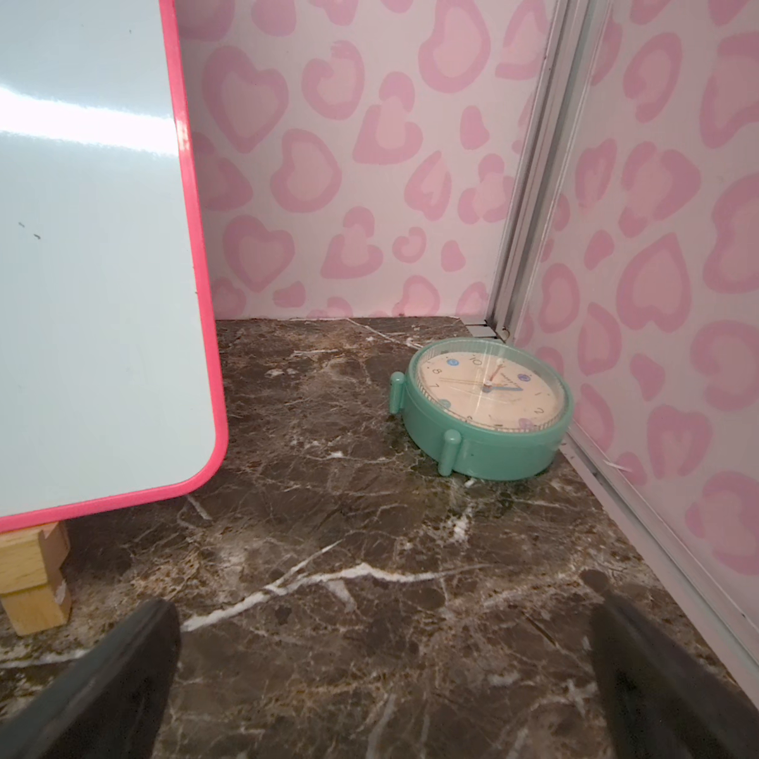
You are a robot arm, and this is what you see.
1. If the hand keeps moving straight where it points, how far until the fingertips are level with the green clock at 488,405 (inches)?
7.9 in
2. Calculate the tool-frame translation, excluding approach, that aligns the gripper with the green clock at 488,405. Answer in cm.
right: 7.6 cm, then down: 6.1 cm
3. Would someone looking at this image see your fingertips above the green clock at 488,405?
no
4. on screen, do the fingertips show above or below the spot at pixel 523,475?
below
